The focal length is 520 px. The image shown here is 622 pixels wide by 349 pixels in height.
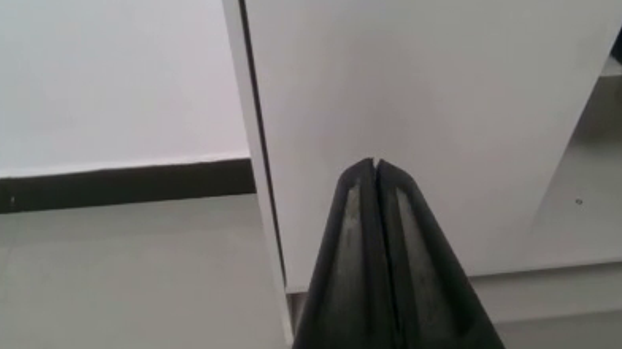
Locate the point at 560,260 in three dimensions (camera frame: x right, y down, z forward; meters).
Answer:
(0.231, 0.080, 0.461)

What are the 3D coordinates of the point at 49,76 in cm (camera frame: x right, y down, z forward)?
(-26.5, -9.9, 53.5)

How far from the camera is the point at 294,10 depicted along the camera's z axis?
0.844 feet

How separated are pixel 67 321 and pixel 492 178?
476 millimetres

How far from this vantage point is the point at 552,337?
21.33 inches

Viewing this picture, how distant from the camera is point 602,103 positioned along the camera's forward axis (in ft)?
1.892

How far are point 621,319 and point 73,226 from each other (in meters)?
0.656

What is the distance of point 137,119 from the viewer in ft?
1.888

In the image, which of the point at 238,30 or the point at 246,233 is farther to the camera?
the point at 246,233

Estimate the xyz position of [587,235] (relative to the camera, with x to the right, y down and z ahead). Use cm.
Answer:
(26.4, 5.8, 47.6)

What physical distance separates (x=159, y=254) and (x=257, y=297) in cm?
13.2

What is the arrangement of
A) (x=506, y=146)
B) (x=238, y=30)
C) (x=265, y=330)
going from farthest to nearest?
1. (x=265, y=330)
2. (x=506, y=146)
3. (x=238, y=30)

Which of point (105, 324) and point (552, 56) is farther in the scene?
point (105, 324)

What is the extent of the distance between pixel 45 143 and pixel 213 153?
187mm

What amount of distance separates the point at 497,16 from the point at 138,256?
19.33 inches

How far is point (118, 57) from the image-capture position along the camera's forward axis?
0.523 m

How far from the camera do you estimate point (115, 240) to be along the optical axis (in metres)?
0.626

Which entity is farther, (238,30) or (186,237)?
(186,237)

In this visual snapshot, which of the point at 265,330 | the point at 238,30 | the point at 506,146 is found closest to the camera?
the point at 238,30

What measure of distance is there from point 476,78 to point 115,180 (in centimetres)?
46.9

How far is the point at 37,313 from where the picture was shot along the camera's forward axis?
0.574m

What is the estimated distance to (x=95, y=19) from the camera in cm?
49.5

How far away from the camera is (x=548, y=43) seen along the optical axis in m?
0.285
